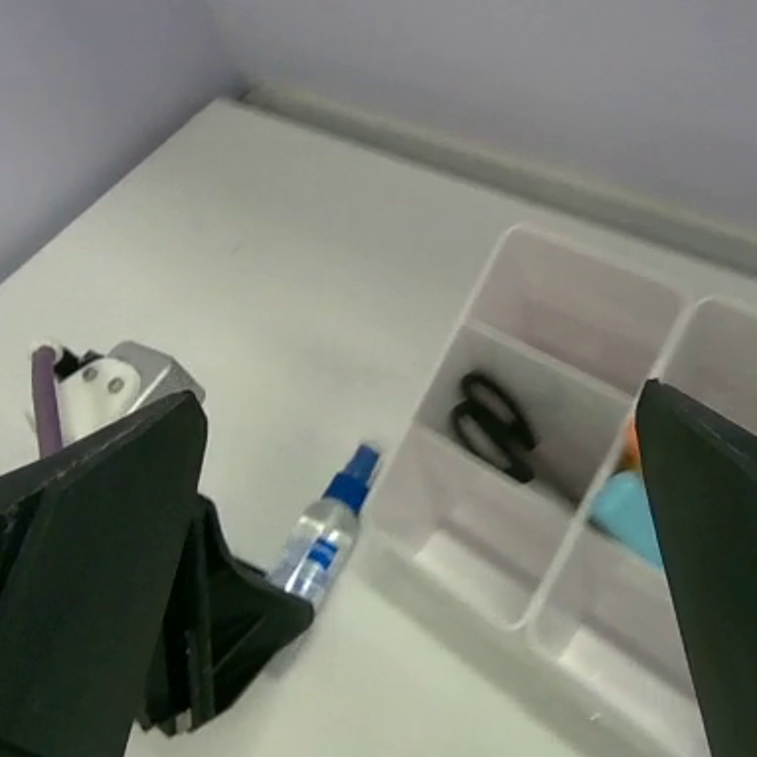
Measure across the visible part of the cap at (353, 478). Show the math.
Actual size ≈ 3.7 cm
Endpoints: (341, 502), (372, 446)
Size in the image = √((372 - 341)² + (502 - 446)²) = 64 px
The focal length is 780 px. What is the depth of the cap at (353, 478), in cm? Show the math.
Distance = focal length · actual size / size in the image = 780 · 3.7 / 64 = 45.1 cm
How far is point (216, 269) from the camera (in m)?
0.607
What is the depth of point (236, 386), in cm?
52.7
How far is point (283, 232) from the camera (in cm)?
61.8
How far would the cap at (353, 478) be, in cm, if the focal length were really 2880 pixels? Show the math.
Distance = focal length · actual size / size in the image = 2880 · 3.7 / 64 = 166.5 cm
